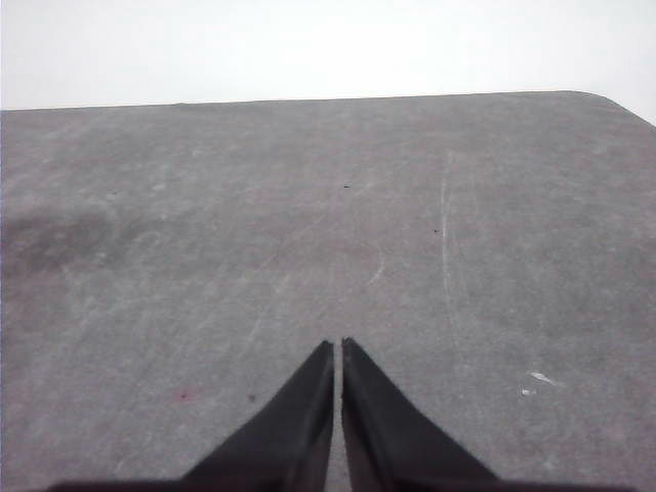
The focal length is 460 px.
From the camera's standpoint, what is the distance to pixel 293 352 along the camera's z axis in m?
0.28

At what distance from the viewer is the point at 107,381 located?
26.1 cm

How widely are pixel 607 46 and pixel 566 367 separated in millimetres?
603

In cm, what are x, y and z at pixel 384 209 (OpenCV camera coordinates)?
(4.3, -3.2, 41.6)

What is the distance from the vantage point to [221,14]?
2.103 feet

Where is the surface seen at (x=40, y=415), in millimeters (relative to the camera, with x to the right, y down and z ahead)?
(-155, 90, 243)

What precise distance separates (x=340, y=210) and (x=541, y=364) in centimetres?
21.4

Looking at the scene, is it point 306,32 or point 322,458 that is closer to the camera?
point 322,458

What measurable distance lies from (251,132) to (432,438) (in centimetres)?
55.8

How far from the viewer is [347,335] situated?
0.936 ft

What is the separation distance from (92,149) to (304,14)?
0.33 meters

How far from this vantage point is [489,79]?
69.5 centimetres

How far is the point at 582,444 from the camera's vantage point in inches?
8.73

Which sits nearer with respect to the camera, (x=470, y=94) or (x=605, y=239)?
(x=605, y=239)

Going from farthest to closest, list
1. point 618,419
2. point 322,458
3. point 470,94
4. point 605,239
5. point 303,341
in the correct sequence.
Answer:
point 470,94, point 605,239, point 303,341, point 618,419, point 322,458

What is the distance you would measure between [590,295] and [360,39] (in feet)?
1.64

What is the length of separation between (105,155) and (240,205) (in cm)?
22.2

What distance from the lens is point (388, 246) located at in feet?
1.20

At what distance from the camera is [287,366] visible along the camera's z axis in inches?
10.50

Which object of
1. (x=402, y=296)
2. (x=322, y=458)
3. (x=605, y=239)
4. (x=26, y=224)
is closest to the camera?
(x=322, y=458)

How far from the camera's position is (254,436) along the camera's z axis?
78 millimetres

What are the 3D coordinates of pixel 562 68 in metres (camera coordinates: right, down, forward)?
(0.332, -0.261, 0.688)
